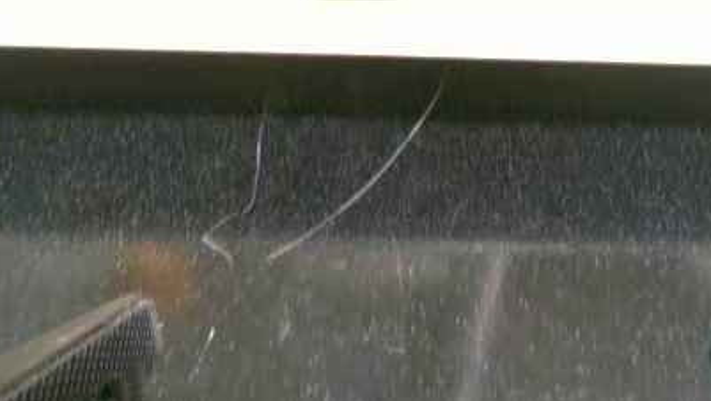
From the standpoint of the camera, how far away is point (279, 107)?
1.318 ft

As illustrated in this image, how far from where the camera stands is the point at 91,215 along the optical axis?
1.084 feet

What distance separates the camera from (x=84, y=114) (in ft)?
1.305

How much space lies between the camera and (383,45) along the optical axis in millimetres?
296

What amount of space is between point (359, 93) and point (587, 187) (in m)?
0.171

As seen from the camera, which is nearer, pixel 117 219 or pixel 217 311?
pixel 217 311

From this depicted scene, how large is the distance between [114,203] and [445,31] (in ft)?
0.687

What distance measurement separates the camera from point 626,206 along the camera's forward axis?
0.331 m

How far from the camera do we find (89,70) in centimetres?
43.5

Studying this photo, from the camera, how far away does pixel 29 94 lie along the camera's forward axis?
1.355 ft

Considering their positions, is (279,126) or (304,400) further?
(279,126)

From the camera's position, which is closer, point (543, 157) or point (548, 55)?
point (548, 55)

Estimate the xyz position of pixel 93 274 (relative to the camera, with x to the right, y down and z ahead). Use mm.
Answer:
(-131, 36, 302)

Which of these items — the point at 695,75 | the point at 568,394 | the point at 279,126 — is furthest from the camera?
the point at 695,75

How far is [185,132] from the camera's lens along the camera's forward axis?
0.383 m

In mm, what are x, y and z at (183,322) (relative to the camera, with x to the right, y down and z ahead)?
(-80, 57, 280)

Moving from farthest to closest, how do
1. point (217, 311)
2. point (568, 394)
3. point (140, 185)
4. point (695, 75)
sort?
point (695, 75) → point (140, 185) → point (217, 311) → point (568, 394)

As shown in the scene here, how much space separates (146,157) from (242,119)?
6.5cm

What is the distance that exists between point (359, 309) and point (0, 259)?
0.608 feet

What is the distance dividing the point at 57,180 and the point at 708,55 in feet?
1.224

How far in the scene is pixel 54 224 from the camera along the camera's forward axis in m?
0.326

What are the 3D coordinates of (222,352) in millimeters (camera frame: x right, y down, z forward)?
(-59, 68, 268)

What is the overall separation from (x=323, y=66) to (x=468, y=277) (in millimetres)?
218
